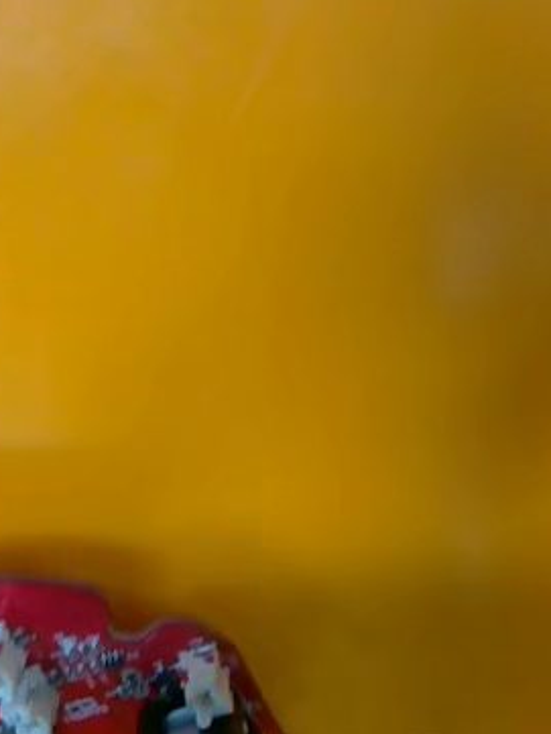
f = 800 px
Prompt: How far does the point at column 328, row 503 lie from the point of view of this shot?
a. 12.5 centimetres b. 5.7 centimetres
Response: a

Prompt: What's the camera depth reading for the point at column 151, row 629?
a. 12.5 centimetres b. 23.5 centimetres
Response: a

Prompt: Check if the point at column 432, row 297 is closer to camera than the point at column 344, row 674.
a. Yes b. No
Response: a

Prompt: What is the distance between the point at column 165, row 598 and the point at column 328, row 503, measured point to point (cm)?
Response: 3.1 centimetres.

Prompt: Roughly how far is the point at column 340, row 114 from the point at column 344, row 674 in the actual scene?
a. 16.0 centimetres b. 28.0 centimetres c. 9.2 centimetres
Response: c

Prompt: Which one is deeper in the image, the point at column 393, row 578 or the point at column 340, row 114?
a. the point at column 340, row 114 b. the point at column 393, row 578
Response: b

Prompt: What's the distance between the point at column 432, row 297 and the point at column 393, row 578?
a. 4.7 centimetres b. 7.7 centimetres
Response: a

